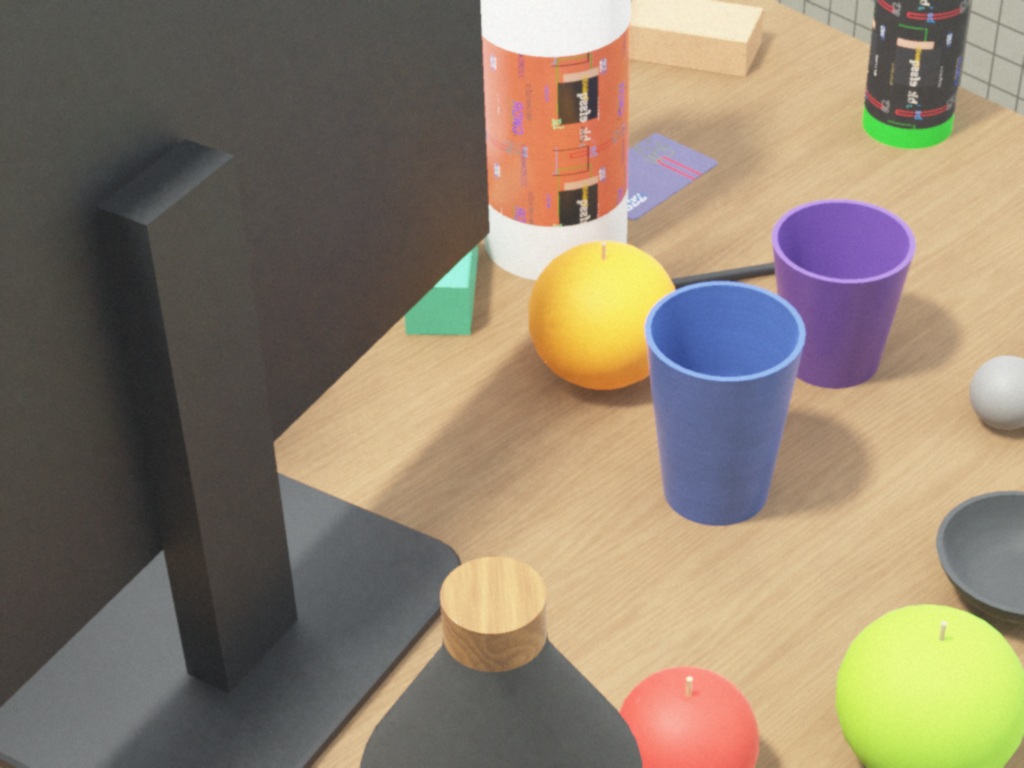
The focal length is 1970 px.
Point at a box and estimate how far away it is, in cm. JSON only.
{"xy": [696, 34], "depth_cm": 134.7}
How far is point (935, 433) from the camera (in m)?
1.071
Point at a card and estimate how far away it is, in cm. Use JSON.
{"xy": [660, 172], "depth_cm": 126.8}
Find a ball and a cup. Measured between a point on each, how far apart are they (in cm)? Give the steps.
Ball: at (999, 392), depth ≈ 104.6 cm
Cup: at (842, 305), depth ≈ 105.2 cm
Gap across the image ≈ 9.5 cm
Depth gap = 105.2 − 104.6 = 0.6 cm
Straight-line distance = √(gap across the image² + depth gap²) = √(9.5² + 0.6²) = 9.5 cm
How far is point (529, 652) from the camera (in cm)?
55.7
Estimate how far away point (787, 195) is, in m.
1.246
